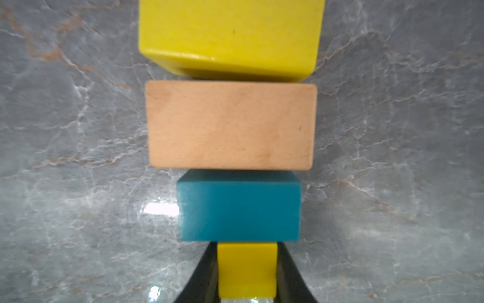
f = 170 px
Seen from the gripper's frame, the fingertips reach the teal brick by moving zero centimetres left, four centimetres up and one centimetre back.
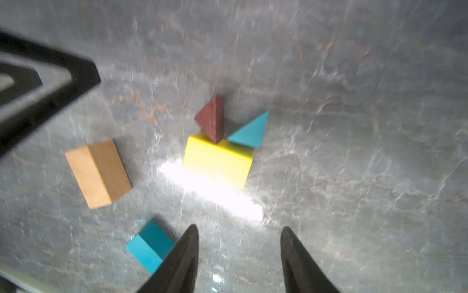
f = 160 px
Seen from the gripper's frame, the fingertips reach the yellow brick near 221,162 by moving one centimetre left, one centimetre up and six centimetres forward.
